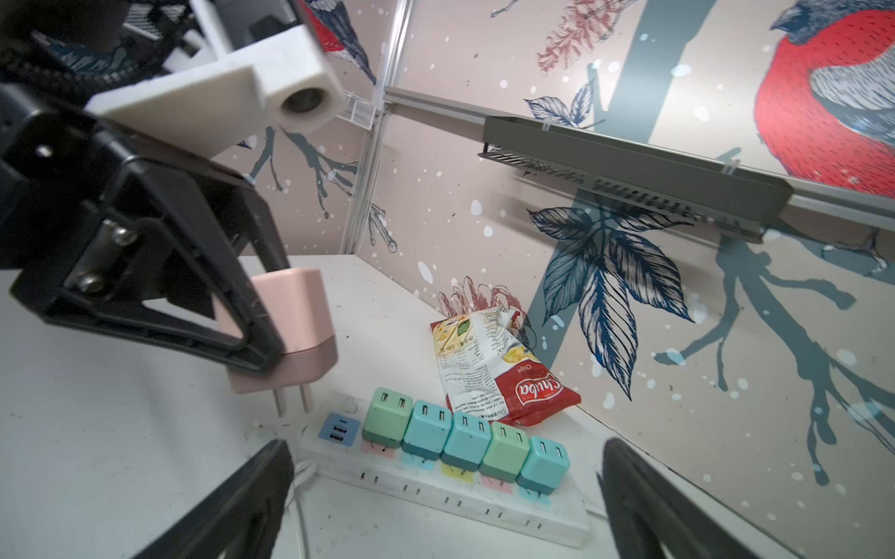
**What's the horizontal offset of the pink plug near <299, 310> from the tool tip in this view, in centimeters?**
left: 5.9

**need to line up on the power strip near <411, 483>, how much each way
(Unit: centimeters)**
left: 3.0, then down: 21.4

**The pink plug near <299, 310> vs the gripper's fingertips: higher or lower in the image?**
higher

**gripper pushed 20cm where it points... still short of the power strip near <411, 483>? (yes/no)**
no

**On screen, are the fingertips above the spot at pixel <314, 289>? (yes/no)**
no

